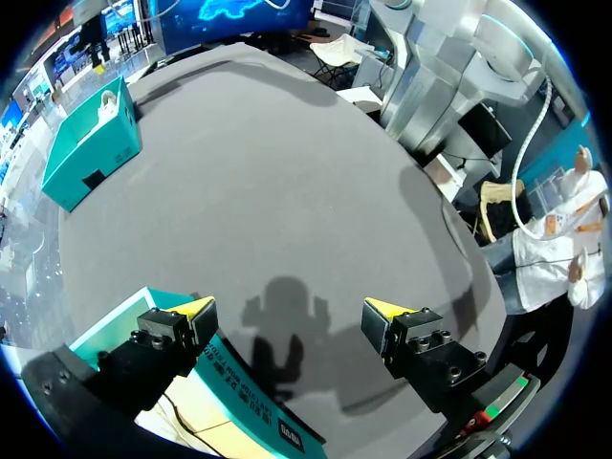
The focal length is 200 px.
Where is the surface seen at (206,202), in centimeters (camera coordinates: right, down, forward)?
(-17.7, -5.1, 35.1)

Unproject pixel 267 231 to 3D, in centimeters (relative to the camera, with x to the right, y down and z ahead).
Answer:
(-5.6, 0.5, 34.8)

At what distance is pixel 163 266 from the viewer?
296mm

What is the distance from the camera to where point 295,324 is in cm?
29.7

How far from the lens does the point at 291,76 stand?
21.99 inches

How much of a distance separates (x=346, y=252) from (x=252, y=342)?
0.728 feet

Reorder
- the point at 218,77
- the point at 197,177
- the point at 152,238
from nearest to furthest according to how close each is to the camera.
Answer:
the point at 152,238, the point at 197,177, the point at 218,77

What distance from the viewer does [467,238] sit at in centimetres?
41.5

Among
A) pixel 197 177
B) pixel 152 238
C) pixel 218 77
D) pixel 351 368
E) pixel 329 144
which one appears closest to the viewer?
pixel 351 368

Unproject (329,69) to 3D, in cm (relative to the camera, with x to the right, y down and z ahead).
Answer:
(35.1, -189.3, 183.0)

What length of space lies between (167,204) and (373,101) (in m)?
1.143

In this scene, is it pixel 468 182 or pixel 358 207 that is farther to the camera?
pixel 468 182

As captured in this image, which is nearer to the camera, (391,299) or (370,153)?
(391,299)

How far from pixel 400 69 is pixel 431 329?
94.0 centimetres

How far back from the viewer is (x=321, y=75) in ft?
6.087

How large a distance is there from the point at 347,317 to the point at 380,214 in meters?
0.215

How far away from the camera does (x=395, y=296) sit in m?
0.335

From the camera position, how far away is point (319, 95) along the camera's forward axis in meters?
0.529

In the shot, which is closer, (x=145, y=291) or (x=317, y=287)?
(x=145, y=291)

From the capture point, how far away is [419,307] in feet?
1.091

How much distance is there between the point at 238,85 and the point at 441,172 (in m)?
0.977

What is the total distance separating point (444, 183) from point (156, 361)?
1.095 meters

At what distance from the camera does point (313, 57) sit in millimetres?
2149
